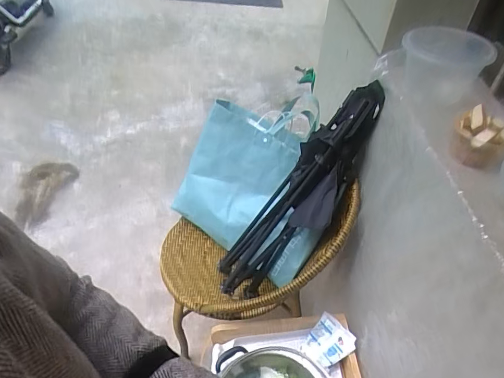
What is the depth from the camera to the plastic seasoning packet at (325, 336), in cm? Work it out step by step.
Edges: (313, 326), (350, 354)
Actual size across the line of sight ≈ 11.5 cm
Size in the image = √((350 - 313)² + (354 - 326)²) = 46 px
Focal length ≈ 390 px
Depth = focal length × actual size / size in the image = 390 × 11.5 / 46 = 97.5 cm
